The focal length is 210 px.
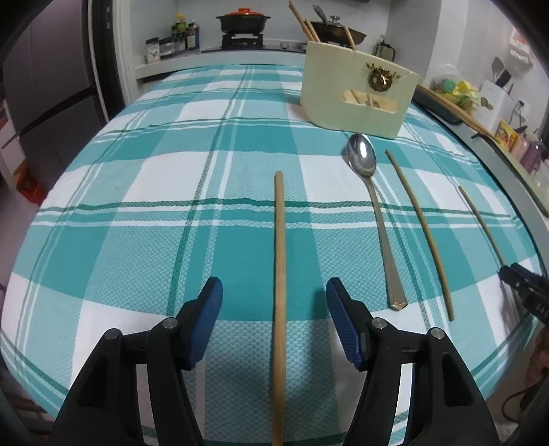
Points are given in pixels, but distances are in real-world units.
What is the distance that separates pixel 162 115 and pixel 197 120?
8.4 centimetres

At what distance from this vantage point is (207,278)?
0.129 meters

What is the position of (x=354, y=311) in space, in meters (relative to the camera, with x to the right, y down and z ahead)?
(0.036, 0.037, 0.083)

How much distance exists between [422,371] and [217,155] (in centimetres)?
23.9

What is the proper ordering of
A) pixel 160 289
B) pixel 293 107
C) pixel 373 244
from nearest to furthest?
1. pixel 160 289
2. pixel 373 244
3. pixel 293 107

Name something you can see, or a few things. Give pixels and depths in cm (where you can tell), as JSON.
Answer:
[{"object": "black pot", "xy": [243, 20]}, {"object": "wooden chopstick", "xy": [280, 274], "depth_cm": 13.4}, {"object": "cream utensil holder", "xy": [357, 96], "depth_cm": 23.3}, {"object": "metal spoon", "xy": [362, 155], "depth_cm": 20.7}]

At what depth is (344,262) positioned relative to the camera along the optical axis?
144mm

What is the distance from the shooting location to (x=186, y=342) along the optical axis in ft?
0.216

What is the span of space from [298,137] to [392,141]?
163 mm

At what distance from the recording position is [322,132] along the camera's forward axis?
26.4 centimetres

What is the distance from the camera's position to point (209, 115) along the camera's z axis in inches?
11.04

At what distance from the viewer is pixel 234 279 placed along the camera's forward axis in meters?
0.131

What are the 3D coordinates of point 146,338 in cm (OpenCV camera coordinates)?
(-5.1, 4.5, 6.6)

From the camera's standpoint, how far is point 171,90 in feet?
1.291

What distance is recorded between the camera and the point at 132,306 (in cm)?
11.0

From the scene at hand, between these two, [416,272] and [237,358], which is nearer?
[237,358]

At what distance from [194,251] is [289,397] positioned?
0.112 meters

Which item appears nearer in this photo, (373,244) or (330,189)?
(373,244)
